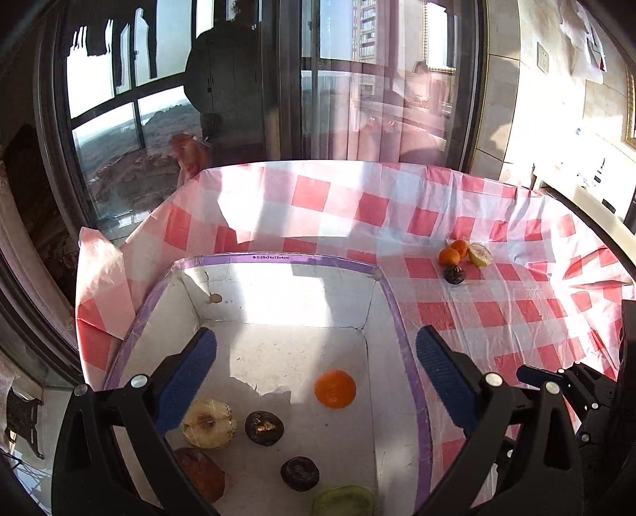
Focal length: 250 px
Prompt: how far apart the purple-rimmed white box at x=401, y=341 and pixel x=215, y=175
Response: approx. 364 mm

Prompt: pale cut fruit visible? Yes or no?
Response: yes

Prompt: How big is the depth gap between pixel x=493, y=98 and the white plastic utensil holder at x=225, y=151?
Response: not in the image

